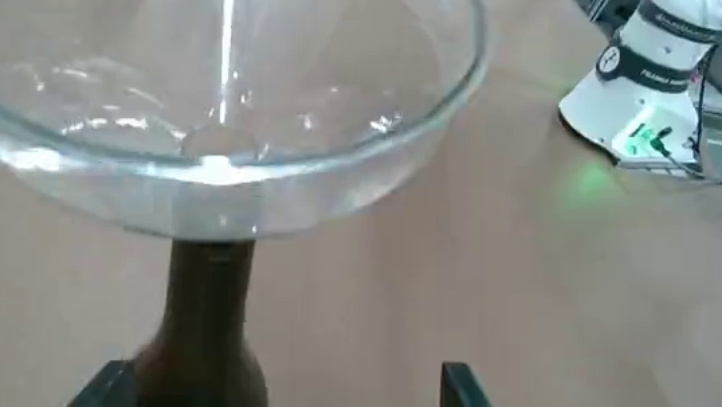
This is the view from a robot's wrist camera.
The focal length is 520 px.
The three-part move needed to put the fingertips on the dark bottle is 1.8 inches to the left, 1.7 inches down and 2.8 inches forward.
